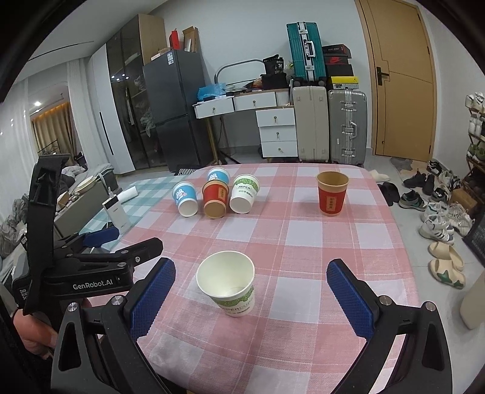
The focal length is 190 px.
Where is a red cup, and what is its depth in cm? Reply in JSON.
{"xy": [214, 190], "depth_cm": 46.0}
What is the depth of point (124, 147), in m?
2.25
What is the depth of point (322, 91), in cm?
126.2
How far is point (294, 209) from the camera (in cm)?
44.5
